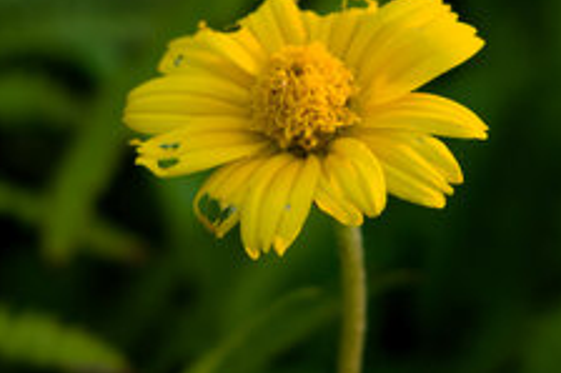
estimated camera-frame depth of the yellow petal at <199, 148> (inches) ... 5.0
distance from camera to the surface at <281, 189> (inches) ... 4.9
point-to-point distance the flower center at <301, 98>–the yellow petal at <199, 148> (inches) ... 0.3
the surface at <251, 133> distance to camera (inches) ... 5.1
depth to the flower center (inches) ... 4.9
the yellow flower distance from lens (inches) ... 5.0
